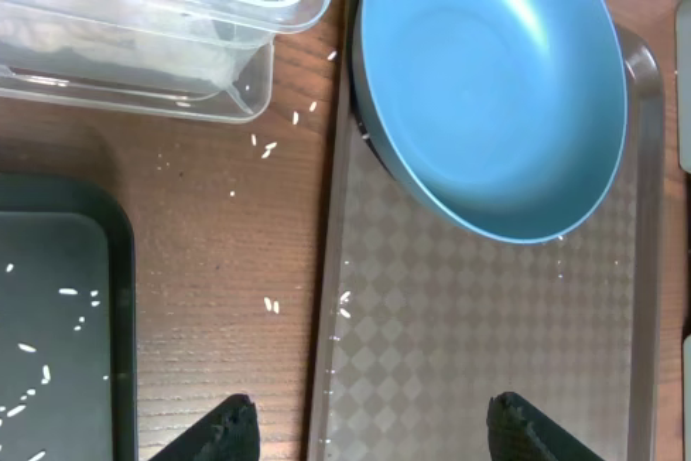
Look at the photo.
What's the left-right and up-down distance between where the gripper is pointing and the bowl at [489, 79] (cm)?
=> Right by 8.3 centimeters / up by 4.2 centimeters.
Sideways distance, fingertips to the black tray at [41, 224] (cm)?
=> Left by 14.1 centimeters.
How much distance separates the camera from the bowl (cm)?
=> 31.4 centimeters.
